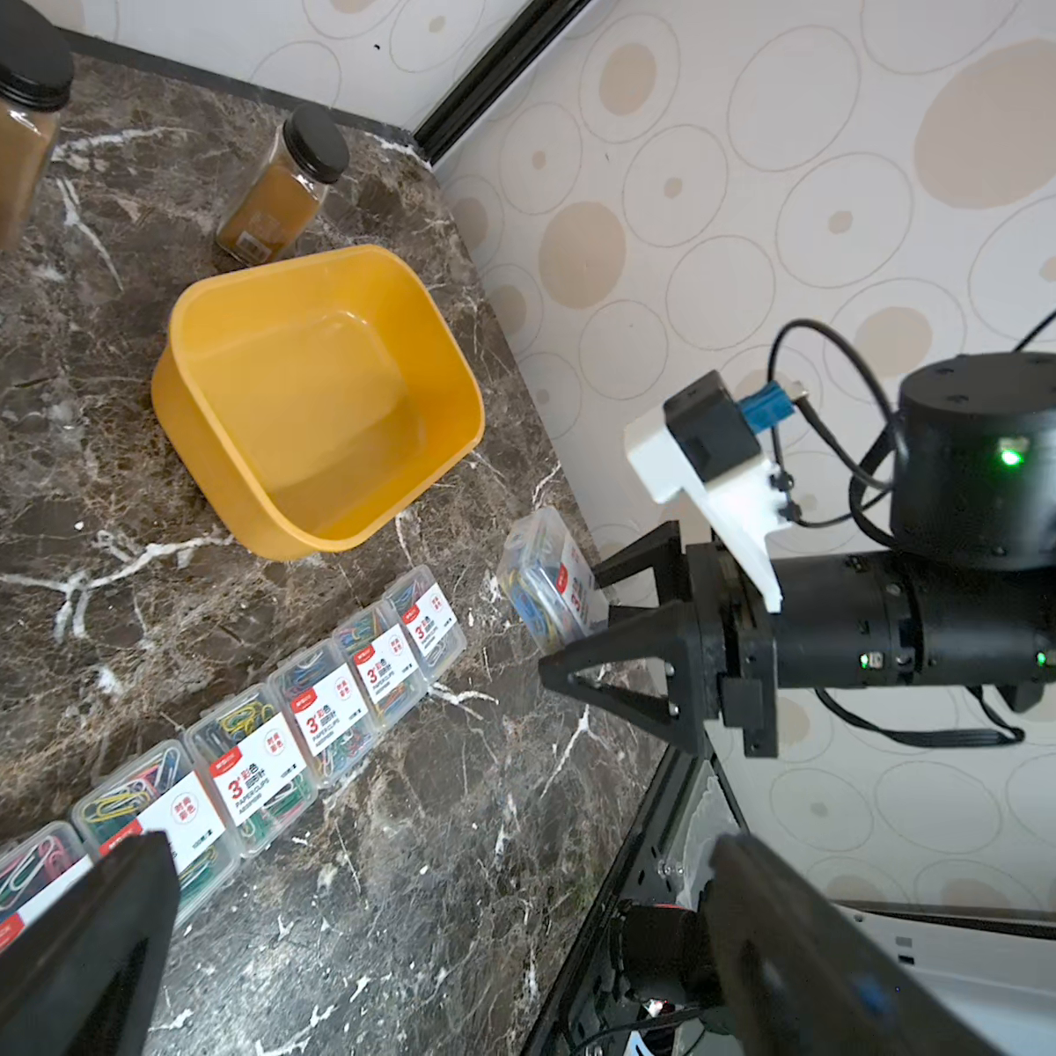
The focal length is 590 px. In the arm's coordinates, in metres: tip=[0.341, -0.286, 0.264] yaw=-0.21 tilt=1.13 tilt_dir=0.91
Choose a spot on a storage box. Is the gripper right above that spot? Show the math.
Storage box: pixel (317, 275)
Spot straight below the gripper: (55, 859)
Error right in the image ≈ 0.062 m
Error up in the image ≈ 0.338 m
Image right, in the arm's axes = (cos(yaw), sin(yaw)) = (cos(-0.21), sin(-0.21)) = (0.978, -0.208)
Image up, in the arm's axes = (-sin(yaw), cos(yaw)) = (0.208, 0.978)
Move = error right * image right + error up * image up = 0.062 * (0.978, -0.208) + 0.338 * (0.208, 0.978) = (0.131, 0.318) m
Goal = tip + move = (0.341, -0.286) + (0.131, 0.318) = (0.472, 0.032) m
Distance to move = sqrt(0.131^2 + 0.318^2) = 0.344 m
Lined up (within 0.02 m)? 0.344 >= 0.02, so no
